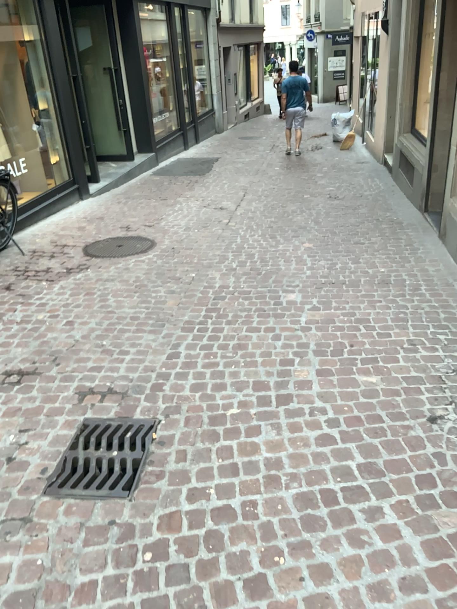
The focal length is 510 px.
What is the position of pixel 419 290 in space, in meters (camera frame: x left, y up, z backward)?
(-1.42, 0.06, -3.78)

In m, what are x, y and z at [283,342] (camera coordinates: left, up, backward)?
(-0.35, -0.28, -3.17)

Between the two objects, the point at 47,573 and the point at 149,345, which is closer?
the point at 47,573

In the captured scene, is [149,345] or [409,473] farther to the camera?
[149,345]

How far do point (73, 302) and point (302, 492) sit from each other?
8.38 ft

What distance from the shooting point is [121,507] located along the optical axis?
204cm

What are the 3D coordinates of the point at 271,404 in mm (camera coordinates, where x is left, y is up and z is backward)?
(-222, -540, -2586)

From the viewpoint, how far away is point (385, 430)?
2.31 metres

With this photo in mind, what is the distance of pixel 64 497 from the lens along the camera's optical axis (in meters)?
2.11

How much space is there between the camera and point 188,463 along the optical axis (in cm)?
225

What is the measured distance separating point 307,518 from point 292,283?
239cm

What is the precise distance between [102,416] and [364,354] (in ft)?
4.92

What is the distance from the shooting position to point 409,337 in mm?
3090

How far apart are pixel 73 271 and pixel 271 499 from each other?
10.5 ft

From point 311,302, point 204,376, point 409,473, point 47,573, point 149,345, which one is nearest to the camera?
point 47,573

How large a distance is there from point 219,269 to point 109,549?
9.61 ft

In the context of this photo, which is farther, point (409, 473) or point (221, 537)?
point (409, 473)

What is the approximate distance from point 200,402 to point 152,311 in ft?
4.03

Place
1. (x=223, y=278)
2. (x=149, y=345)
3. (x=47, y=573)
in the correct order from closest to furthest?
1. (x=47, y=573)
2. (x=149, y=345)
3. (x=223, y=278)

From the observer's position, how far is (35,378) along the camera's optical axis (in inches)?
117

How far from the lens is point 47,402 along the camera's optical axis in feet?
8.99

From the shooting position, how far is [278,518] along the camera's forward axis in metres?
1.90

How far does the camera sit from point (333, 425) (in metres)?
2.38
